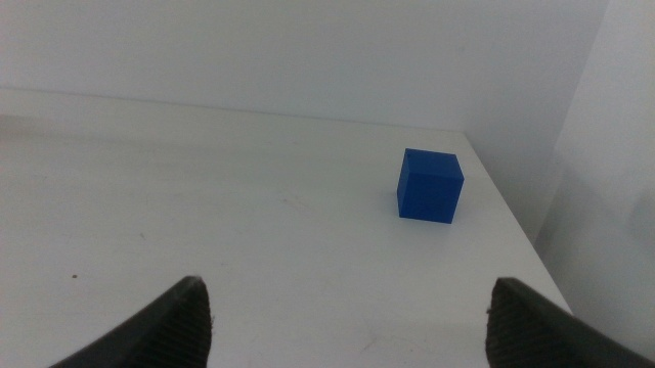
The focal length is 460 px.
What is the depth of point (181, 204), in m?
0.429
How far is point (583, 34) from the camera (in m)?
0.608
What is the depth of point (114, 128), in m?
0.550
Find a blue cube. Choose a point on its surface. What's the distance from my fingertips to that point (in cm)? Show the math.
Where the fingertips would meet: at (353, 306), depth: about 11.9 cm
Blue cube: at (431, 182), depth: about 43.0 cm
Ahead = object depth - fingertip depth = 43.0 - 11.9 = 31.1 cm
Right of the fingertips: about 8.9 cm
Down from the fingertips: about -3.2 cm
Total distance = sqrt(ahead^2 + right^2 + down^2) = sqrt(31.1^2 + 8.9^2 + (-3.2)^2) = 32.5 cm
